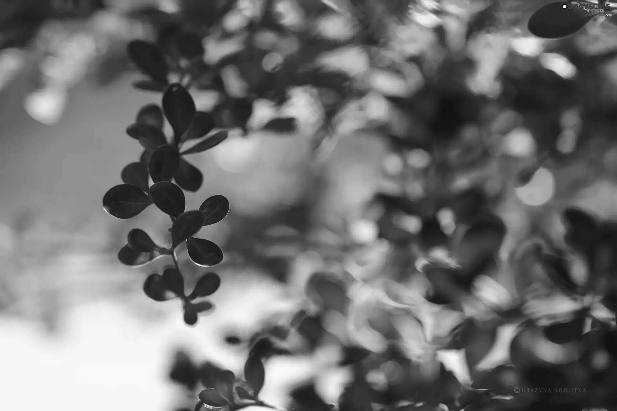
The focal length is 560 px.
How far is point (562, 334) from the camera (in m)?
0.205
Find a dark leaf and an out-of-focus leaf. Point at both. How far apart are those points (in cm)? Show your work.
Dark leaf: at (480, 245), depth ≈ 22.2 cm
Out-of-focus leaf: at (178, 109), depth ≈ 18.2 cm
Gap across the image ≈ 12.1 cm
Depth gap = 22.2 - 18.2 = 4.0 cm
Straight-line distance = √(gap across the image² + depth gap²) = √(12.1² + 4.0²) = 12.7 cm
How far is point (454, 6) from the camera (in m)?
0.253
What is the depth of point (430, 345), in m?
0.242
